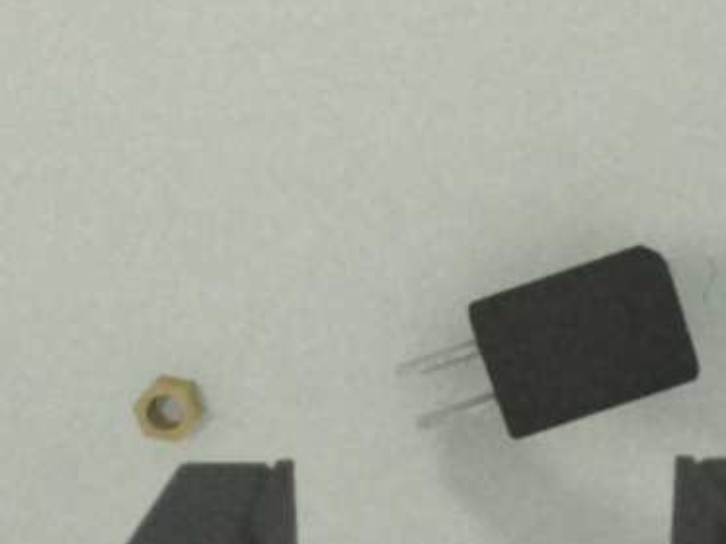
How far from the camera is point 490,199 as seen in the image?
188 mm

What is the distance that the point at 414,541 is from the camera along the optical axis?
20.1cm

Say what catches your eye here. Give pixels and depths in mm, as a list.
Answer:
- nut (155, 420): 198 mm
- charger (574, 344): 168 mm

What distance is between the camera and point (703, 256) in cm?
18.5

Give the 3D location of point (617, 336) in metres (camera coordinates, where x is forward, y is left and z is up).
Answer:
(0.167, -0.051, -0.013)

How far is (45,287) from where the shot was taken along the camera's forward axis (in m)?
0.20

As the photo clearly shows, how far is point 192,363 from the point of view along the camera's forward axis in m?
0.20

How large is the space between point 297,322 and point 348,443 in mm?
31

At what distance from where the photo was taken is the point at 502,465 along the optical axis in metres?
0.20

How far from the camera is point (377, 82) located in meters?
0.19

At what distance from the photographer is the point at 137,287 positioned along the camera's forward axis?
0.20 meters

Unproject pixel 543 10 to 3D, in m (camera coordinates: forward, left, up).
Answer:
(0.182, -0.039, 0.057)
